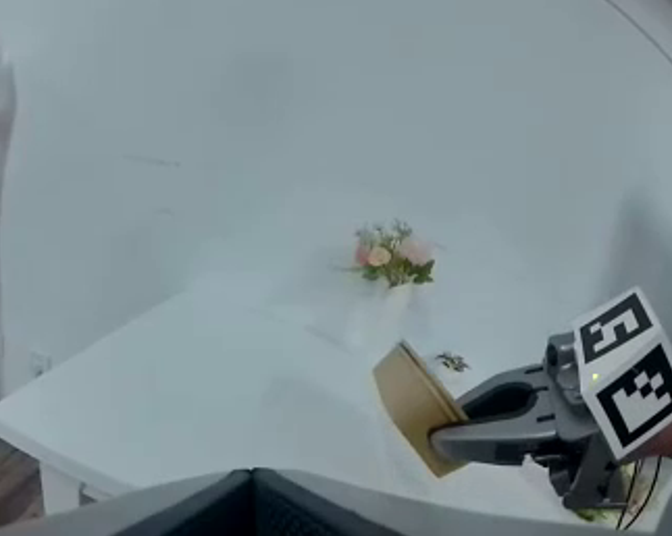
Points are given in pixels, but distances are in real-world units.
Between point (123, 489) and point (321, 310), the distance is 63.1cm.
Compared with point (123, 489), point (121, 256) is farther from the lens by 52.6cm.
Of point (196, 227) and point (485, 447), the one farther from the camera is point (196, 227).
Point (485, 447) lies at a distance from point (121, 256) of about 84.9cm.
In this image, the depth of point (321, 310) is roughly 78.7cm.
The direct distance between point (84, 354) and point (196, 227) works out to 47.3cm.
